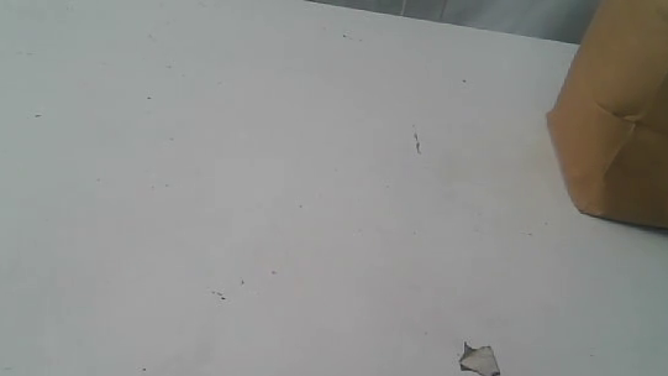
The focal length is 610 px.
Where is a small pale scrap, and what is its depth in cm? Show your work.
Position in the image: (479, 361)
Opposite edges: (461, 358), (496, 363)
Apparent size = √((496 − 461)² + (363 − 358)²) = 35 px
Actual size ≈ 1.8 cm
Depth = focal length × actual size / apparent size = 610 × 1.8 / 35 = 31.4 cm
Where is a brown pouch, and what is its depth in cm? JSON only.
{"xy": [627, 120], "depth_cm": 36.9}
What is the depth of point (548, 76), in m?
0.58
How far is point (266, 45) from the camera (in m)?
0.54
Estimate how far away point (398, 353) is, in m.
0.30
